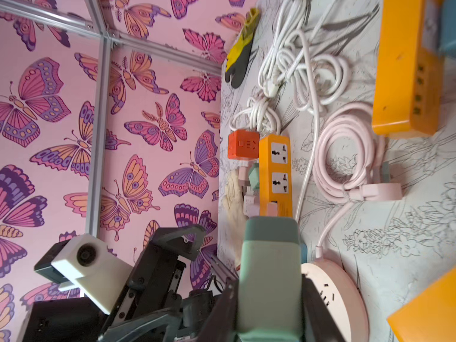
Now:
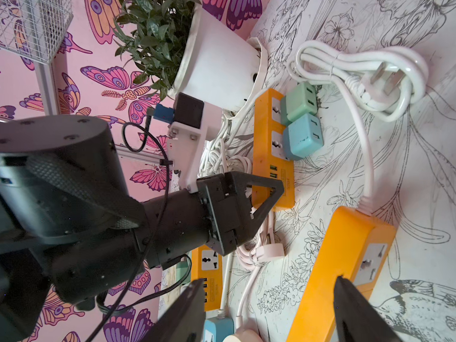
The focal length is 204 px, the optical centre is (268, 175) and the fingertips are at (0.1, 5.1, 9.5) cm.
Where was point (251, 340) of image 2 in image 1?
[337, 273]
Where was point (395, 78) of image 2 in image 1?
out of view
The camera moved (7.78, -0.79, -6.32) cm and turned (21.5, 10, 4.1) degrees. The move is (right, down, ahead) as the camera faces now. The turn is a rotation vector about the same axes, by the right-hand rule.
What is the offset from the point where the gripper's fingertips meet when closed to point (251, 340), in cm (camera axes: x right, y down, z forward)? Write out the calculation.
Match in image 1: (337, 273)
Lens distortion: small
Without the rotation = (337, 273) rotated by (-21.5, -10, -4.1) degrees = (325, 379)
Parallax in x = 325 − 251 = 74 px
Pixels from centre = 325 − 268 = 57 px
Depth = (focal length × move right − pixels from centre × move ahead) / parallax = (204 × 7.78 − 57 × (-6.32)) / 74 = (1587.12 − (-360.24)) / 74 = 1947.36 / 74 = 26.3 cm
Right of the camera ≈ -2.1 cm
Down from the camera ≈ 19.9 cm
Offset = (right, down, depth) − fingertips = (-2.1, 19.9, 26.3) − (0.1, 5.1, 9.5) = (-2.2, 14.8, 16.8) cm
Between the fingers? no
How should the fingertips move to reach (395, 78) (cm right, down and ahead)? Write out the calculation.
Match in image 1: out of view, so can't triangulate
Depth by eye ≈ 16.5 cm
Right of the camera ≈ 10.3 cm
Down from the camera ≈ -7.4 cm
Offset = (right, down, depth) − fingertips = (10.3, -7.4, 16.5) − (0.1, 5.1, 9.5) = (10.2, -12.5, 7.0) cm
Between the fingers? no
